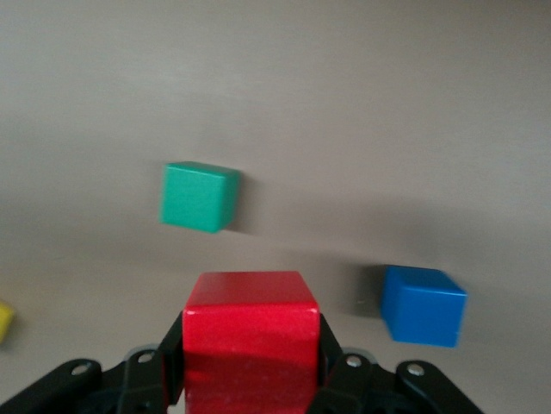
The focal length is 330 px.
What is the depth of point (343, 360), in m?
0.112
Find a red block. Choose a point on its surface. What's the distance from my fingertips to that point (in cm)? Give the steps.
Where the fingertips would meet: at (255, 329), depth ≈ 16.4 cm
Red block: at (250, 332), depth ≈ 12.4 cm
Ahead = object depth - fingertip depth = 12.4 - 16.4 = -4.0 cm
Right of the fingertips ≈ 0.1 cm
Down from the fingertips ≈ -1.3 cm
Straight-line distance = sqrt(ahead^2 + right^2 + down^2) = sqrt((-4.0)^2 + 0.1^2 + (-1.3)^2) = 4.2 cm
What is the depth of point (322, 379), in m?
0.125
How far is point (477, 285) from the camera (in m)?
0.299
